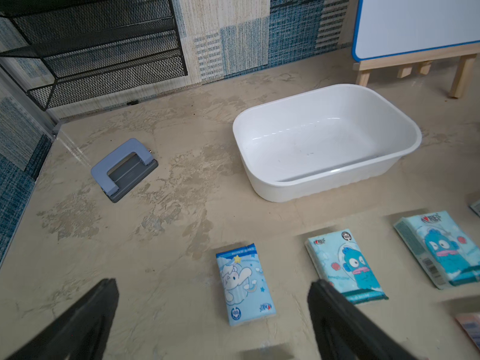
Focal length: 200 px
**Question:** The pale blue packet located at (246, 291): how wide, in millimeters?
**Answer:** It's about 47 mm across.

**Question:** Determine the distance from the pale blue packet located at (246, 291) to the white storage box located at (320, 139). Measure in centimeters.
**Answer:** They're about 27.6 cm apart.

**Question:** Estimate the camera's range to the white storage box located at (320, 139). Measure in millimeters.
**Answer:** Depth: 362 mm.

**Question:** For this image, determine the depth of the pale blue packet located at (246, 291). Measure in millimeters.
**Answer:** About 220 mm.

